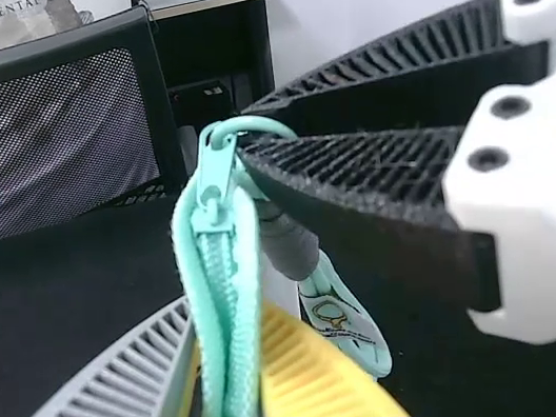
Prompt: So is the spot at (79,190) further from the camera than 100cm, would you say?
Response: No.

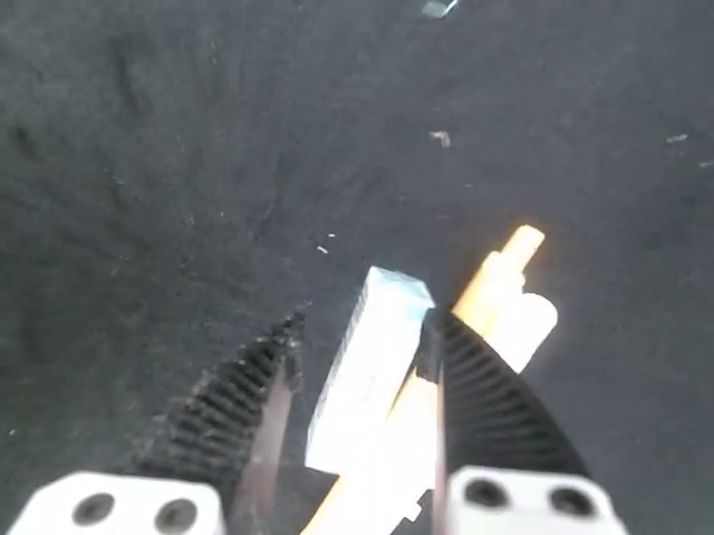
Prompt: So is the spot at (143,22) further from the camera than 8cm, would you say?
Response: Yes.

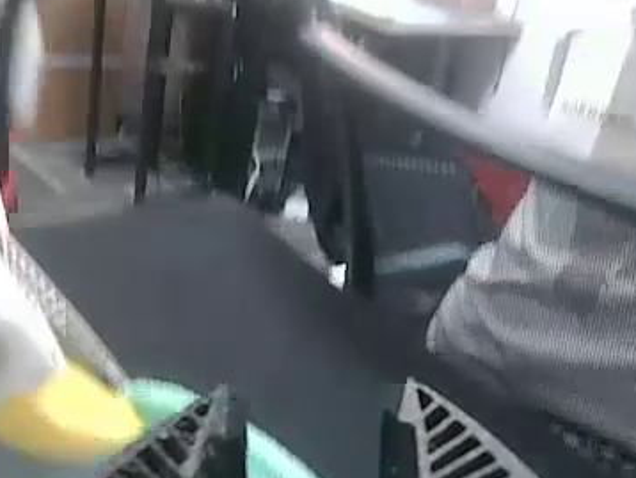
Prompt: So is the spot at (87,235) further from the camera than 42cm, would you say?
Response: Yes.

